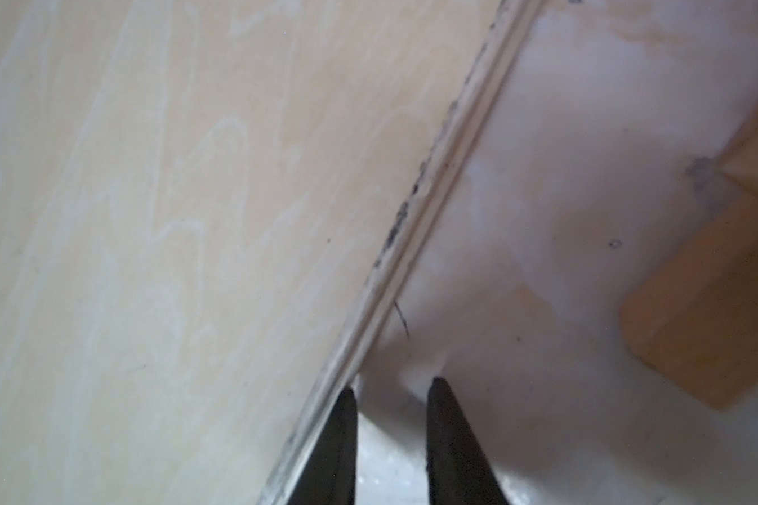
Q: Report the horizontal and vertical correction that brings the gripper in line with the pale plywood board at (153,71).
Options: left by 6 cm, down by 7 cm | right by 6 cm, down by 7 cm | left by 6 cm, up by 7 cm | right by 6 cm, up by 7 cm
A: left by 6 cm, up by 7 cm
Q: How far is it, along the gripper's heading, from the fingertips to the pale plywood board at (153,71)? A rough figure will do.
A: 4 cm
